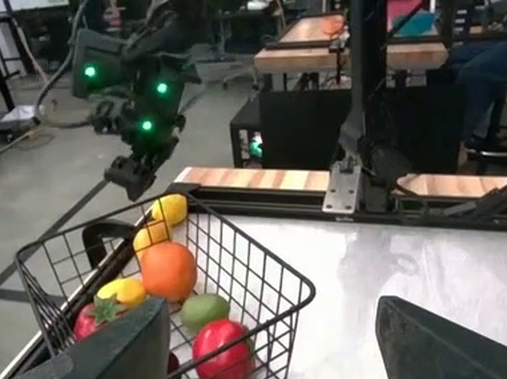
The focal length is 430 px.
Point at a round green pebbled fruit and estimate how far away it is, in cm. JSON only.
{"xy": [206, 306], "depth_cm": 48.4}
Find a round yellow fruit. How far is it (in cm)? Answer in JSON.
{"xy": [170, 206], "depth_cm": 70.4}
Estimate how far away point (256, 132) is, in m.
2.300
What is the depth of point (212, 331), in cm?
43.4
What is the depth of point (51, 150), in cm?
370.8
